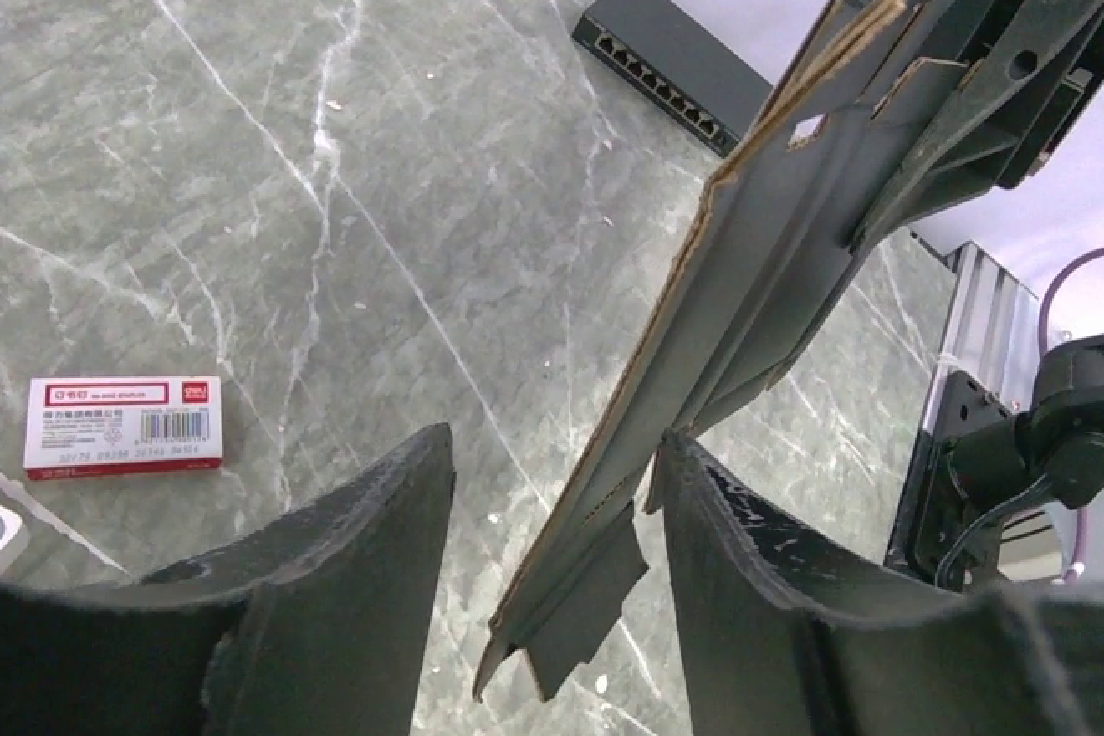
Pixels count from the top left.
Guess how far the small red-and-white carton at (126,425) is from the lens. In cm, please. 29.2
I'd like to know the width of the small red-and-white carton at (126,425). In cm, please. 4.1
